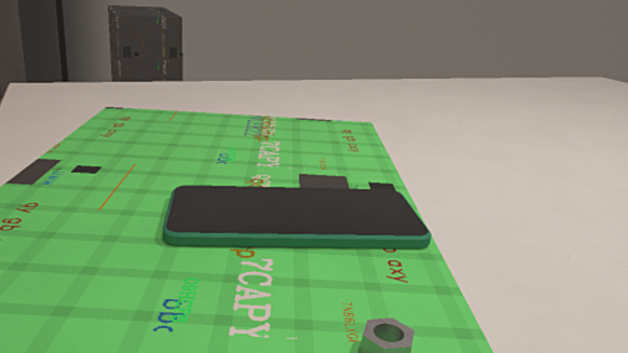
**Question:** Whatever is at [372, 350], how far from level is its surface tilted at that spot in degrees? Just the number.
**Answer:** 89

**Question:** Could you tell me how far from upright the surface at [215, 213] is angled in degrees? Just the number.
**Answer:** 90

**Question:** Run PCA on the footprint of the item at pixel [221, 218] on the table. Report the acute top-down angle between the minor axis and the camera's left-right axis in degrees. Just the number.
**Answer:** 81

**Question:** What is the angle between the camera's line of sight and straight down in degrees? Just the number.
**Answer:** 70

